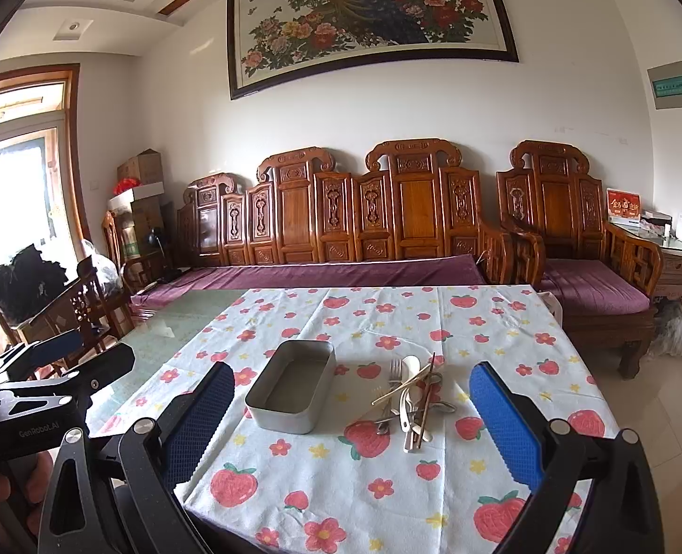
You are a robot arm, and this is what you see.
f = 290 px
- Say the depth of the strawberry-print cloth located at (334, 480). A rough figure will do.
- Close to 33 cm.
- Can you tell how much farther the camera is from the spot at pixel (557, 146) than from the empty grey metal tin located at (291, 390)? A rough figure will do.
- Looks like 60 cm.
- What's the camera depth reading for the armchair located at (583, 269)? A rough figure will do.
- Roughly 103 cm from the viewpoint.
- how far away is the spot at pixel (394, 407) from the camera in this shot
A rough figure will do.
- Close to 46 cm.
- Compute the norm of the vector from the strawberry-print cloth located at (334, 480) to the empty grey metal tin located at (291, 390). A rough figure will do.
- That's roughly 23 cm.
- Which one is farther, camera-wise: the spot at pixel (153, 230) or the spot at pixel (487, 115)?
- It would be the spot at pixel (153, 230).
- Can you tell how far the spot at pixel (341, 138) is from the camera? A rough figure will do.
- Looks like 154 cm.
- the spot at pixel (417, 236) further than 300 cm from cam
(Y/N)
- N.
